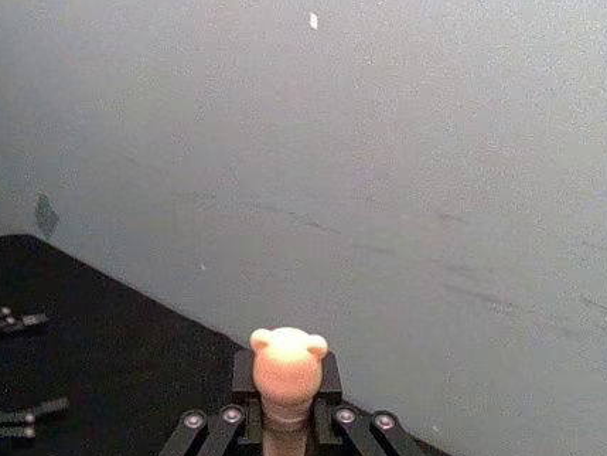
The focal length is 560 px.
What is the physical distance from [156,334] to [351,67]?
385mm

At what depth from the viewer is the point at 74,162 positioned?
0.720 meters

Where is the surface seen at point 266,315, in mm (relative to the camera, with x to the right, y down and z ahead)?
(-41, 93, 606)

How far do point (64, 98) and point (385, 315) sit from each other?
482 millimetres

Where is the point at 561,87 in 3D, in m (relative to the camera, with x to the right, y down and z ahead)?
(0.165, -0.091, 0.365)

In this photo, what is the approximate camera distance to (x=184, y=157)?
592mm

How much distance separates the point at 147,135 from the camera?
24.20 inches

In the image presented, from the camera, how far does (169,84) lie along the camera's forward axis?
1.860 feet

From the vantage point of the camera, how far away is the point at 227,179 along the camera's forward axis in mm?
569

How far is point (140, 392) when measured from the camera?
56.2cm

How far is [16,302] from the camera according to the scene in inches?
27.19

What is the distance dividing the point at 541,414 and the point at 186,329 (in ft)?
1.246

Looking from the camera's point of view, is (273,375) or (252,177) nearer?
(273,375)

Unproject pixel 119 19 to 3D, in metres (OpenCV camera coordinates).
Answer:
(-0.199, -0.226, 0.574)

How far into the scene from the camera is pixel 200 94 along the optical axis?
1.795 feet

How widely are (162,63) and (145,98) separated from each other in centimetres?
5.3

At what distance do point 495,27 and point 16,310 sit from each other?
24.42 inches

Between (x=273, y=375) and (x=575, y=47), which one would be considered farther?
(x=575, y=47)

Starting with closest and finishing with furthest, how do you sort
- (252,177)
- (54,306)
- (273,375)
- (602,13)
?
(273,375), (602,13), (252,177), (54,306)

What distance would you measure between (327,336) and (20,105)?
541 mm

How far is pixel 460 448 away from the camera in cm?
51.9

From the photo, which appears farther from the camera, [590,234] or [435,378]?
[435,378]

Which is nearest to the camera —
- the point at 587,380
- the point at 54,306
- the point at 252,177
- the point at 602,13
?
the point at 602,13
